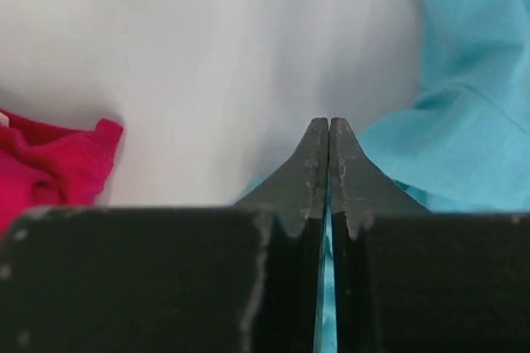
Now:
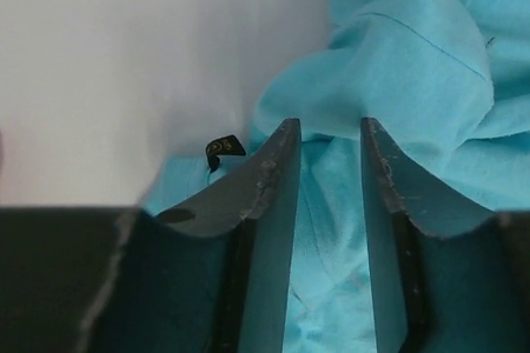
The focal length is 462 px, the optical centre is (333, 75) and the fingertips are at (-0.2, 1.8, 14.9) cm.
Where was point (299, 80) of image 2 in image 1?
[389, 132]
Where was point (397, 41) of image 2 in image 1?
[481, 113]
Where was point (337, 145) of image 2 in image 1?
[411, 193]
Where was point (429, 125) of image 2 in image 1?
[499, 192]
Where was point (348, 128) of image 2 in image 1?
[427, 182]
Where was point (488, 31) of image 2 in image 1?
out of view
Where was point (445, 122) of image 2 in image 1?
[514, 193]
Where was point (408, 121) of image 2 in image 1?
[480, 185]
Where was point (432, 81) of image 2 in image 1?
[508, 154]
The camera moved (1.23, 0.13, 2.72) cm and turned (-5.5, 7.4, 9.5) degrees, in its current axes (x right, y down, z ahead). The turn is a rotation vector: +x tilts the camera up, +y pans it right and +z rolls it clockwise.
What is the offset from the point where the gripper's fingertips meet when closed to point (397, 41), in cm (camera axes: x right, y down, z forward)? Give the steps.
In image 1: (481, 113)
Lens distortion: small
With the camera's turn undone = (481, 113) rotated by (5.5, -7.4, -9.5) degrees = (418, 49)
Parallax in x = 418 − 397 = 21 px
Pixels from centre = 418 − 333 = 85 px
Depth = (focal length × move right − pixels from centre × move ahead) / parallax = (462 × 1.23 − 85 × 2.72) / 21 = (568.26 − 231.2) / 21 = 337.06 / 21 = 16.1 cm
Right of the camera = (x − centre x) × depth / focal length = (397 − 333) × 16.1 / 462 = 2.2 cm
Down from the camera = (y − centre y) × depth / focal length = (41 − 75) × 16.1 / 462 = -1.2 cm
Offset = (right, down, depth) − fingertips = (2.2, -1.2, 16.1) − (-0.2, 1.8, 14.9) = (2.4, -3.0, 1.2) cm
Between the fingers? no
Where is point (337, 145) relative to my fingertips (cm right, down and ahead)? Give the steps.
In image 1: (411, 193)
Lens distortion: small
With the camera's turn undone = (411, 193) rotated by (5.5, -7.4, -9.5) degrees = (364, 136)
Parallax in x = 364 − 337 = 27 px
Pixels from centre = 364 − 333 = 31 px
Depth = (focal length × move right − pixels from centre × move ahead) / parallax = (462 × 1.23 − 31 × 2.72) / 27 = (568.26 − 84.32) / 27 = 483.94 / 27 = 17.9 cm
Right of the camera = (x − centre x) × depth / focal length = (337 − 333) × 17.9 / 462 = 0.2 cm
Down from the camera = (y − centre y) × depth / focal length = (145 − 75) × 17.9 / 462 = 2.7 cm
Offset = (right, down, depth) − fingertips = (0.2, 2.7, 17.9) − (-0.2, 1.8, 14.9) = (0.4, 0.9, 3.0) cm
Between the fingers? no
